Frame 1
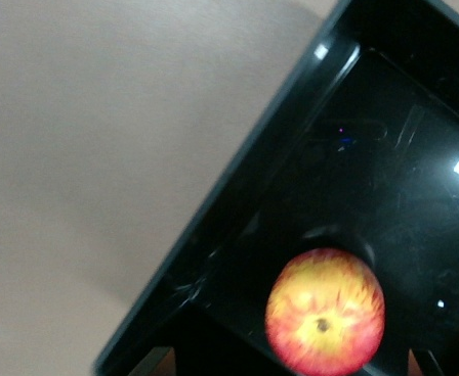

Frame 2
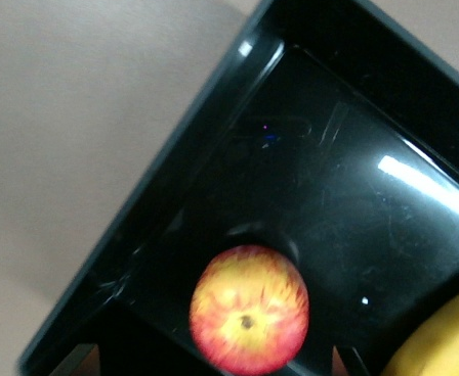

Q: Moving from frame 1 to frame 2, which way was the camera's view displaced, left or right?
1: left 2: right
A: 2
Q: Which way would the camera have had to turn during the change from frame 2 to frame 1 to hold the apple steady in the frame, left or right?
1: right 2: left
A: 1
